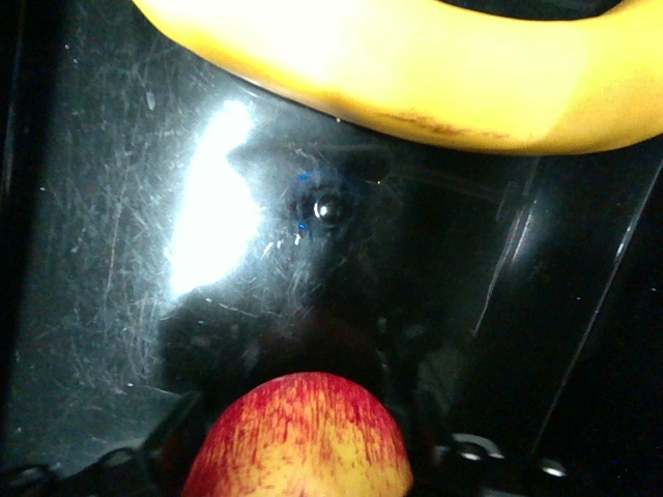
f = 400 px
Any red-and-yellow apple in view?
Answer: Yep.
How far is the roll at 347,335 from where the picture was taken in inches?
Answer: Not in view.
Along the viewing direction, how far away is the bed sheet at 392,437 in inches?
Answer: Not in this picture.
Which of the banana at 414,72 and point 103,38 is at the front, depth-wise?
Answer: The banana at 414,72.
